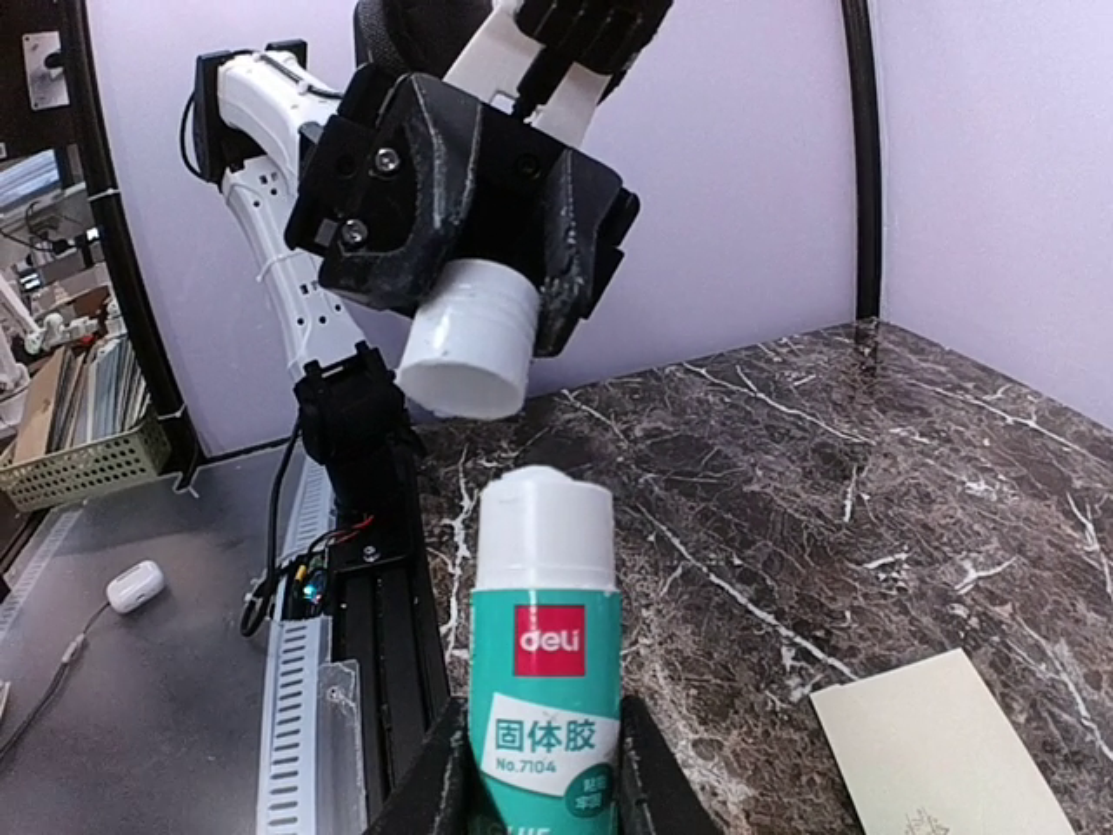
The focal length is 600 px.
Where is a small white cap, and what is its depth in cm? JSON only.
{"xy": [546, 522], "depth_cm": 8.4}
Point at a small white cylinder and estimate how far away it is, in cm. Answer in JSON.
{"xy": [470, 348], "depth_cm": 9.8}
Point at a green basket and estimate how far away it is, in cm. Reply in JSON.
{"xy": [98, 468], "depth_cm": 62.9}
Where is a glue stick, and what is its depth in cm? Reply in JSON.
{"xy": [546, 607], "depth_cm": 7.9}
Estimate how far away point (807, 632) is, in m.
0.339
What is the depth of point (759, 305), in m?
0.811
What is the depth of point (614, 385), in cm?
71.9
